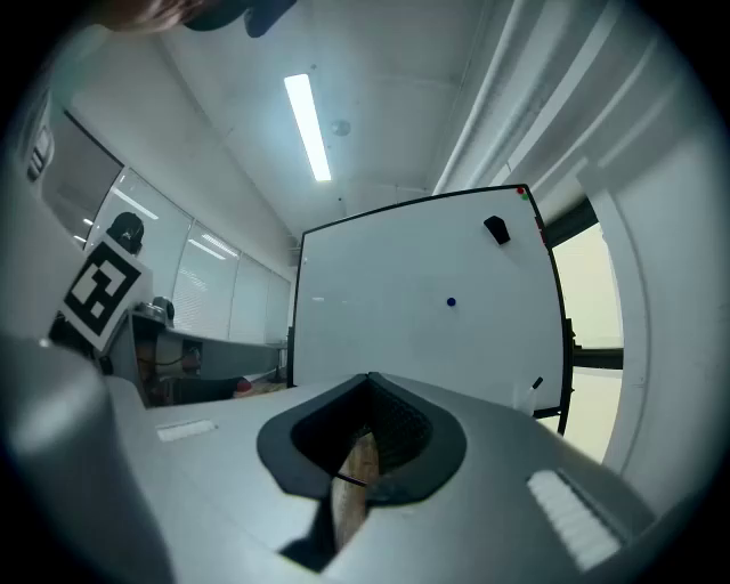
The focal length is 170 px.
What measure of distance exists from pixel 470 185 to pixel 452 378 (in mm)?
1080

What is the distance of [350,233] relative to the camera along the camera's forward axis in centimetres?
84.6

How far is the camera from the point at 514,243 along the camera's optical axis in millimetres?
517

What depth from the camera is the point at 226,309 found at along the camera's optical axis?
7.786 feet

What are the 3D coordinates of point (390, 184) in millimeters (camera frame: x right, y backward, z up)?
(354, -2356, 1561)

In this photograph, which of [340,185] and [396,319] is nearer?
[396,319]

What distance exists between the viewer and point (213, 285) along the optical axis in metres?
2.106

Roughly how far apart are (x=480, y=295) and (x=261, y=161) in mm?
3209

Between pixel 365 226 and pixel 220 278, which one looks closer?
pixel 365 226

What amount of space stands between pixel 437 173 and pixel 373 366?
2.224 meters

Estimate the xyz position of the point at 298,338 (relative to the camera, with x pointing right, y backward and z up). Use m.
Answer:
(-0.363, -0.854, -0.266)

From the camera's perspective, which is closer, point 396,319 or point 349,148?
point 396,319

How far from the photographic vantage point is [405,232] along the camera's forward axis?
0.718 metres

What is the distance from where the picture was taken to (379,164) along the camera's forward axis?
2.054m

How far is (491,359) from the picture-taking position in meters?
0.486

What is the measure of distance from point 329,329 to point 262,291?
3.240 m

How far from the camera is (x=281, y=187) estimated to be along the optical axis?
8.590 ft
